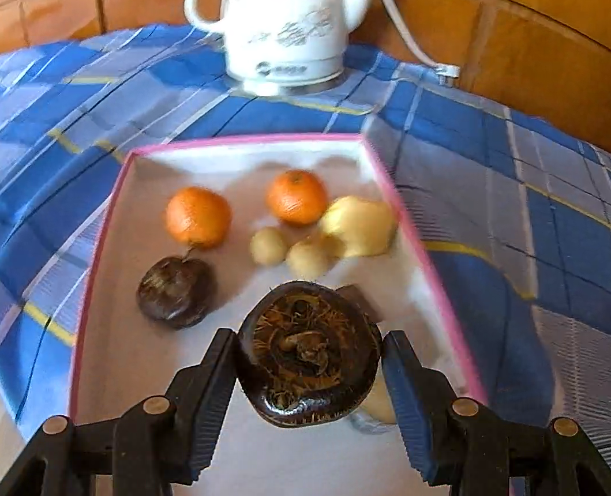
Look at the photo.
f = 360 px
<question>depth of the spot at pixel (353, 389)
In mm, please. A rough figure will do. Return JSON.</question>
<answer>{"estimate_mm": 100}</answer>
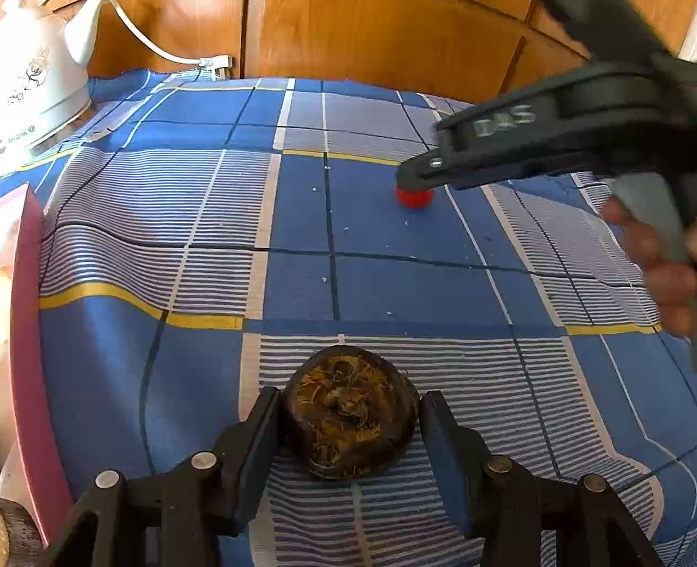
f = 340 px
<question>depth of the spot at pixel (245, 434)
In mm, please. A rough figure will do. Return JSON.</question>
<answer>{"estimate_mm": 82}</answer>
